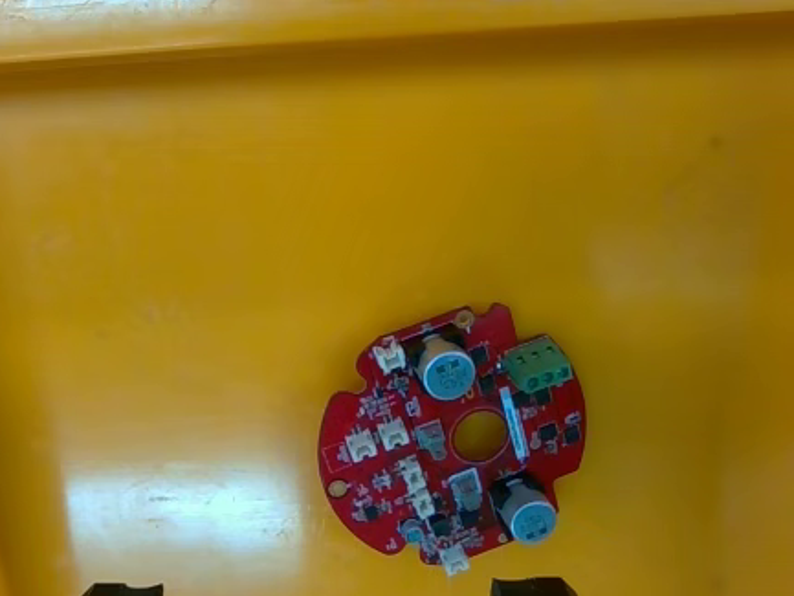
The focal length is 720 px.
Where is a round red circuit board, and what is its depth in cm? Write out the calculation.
Location: (408, 453)
Edge pixels: (325, 490), (580, 392)
Size in the image = √((580 − 325)² + (490 − 392)²) = 273 px
Physical size ≈ 9.0 cm
Depth = focal length × physical size ÷ size in the image = 720 × 9.0 ÷ 273 = 23.7 cm
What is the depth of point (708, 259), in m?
0.226
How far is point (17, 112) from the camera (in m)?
0.209
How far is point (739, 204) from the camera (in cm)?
22.0
